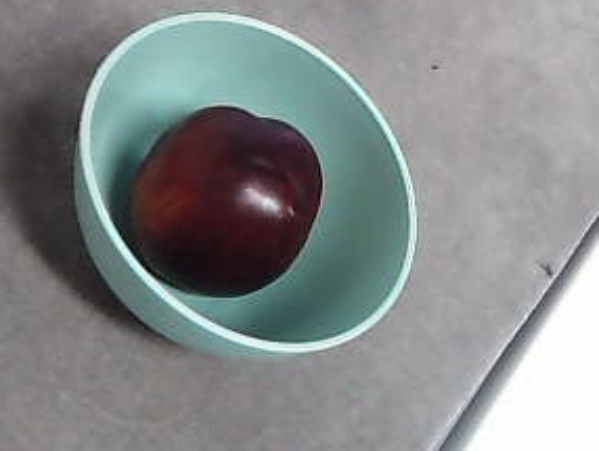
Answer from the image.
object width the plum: 60 mm
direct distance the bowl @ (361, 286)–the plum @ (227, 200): 61 mm
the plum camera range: 297 mm
